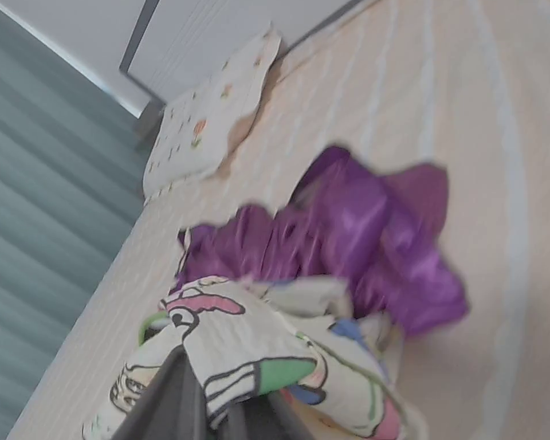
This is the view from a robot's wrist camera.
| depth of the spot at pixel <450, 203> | 22.0cm |
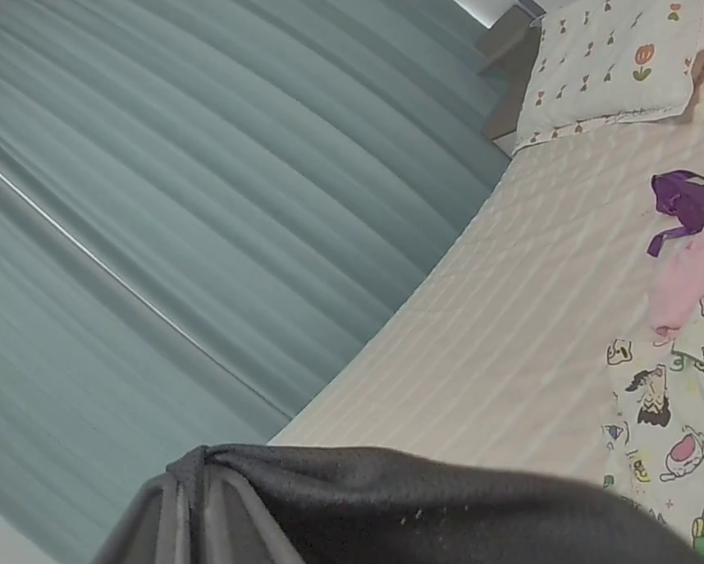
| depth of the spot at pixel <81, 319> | 153.6cm |
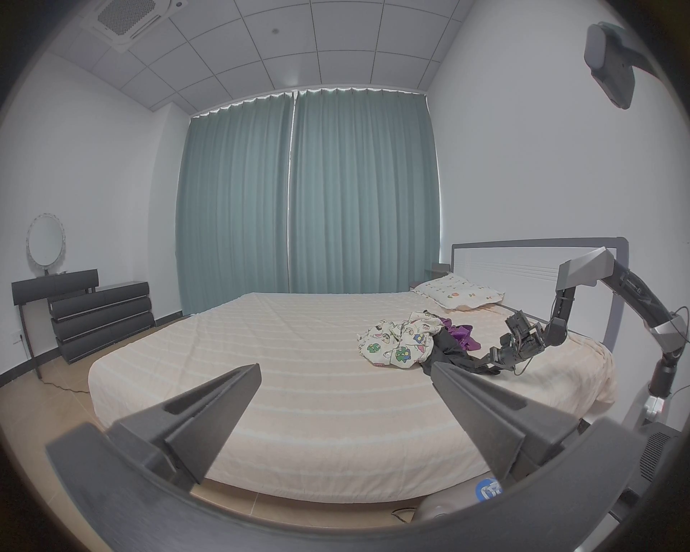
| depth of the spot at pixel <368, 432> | 31.1cm |
